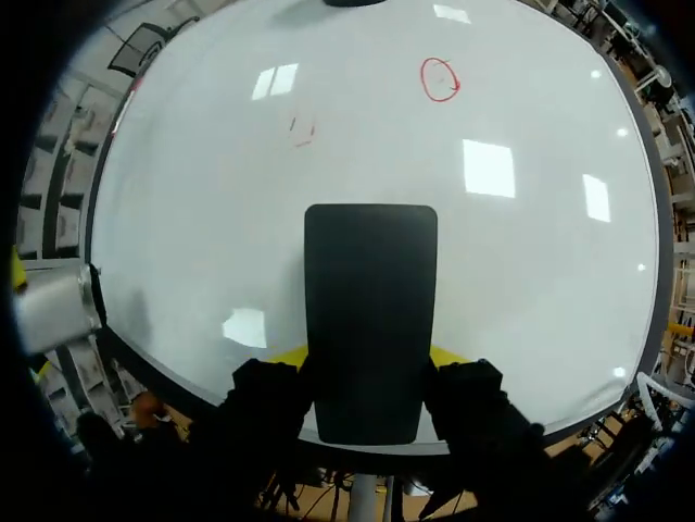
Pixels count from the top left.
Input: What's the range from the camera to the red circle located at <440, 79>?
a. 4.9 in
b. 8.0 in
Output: a.
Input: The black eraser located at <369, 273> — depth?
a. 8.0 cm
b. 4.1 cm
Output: a.
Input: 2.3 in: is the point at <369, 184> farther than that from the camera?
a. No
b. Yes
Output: b.
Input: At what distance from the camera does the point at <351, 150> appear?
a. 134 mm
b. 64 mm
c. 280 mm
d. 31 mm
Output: a.
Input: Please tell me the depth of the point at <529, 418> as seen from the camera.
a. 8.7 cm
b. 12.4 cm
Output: b.
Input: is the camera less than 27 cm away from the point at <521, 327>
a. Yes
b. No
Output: a.
